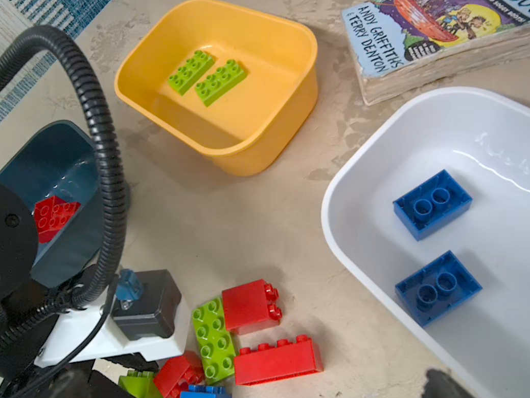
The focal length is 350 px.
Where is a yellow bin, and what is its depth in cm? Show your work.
Position in the image: (222, 126)
Edge pixels: (180, 139), (266, 14)
Span in the image = √((266 - 180)² + (139 - 14)²) = 152 px
Actual span ≈ 17.5 cm
Distance = focal length · actual span / span in the image = 350 · 17.5 / 152 = 40.3 cm
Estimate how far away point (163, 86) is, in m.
0.496
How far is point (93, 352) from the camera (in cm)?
21.5
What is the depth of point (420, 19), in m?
0.361
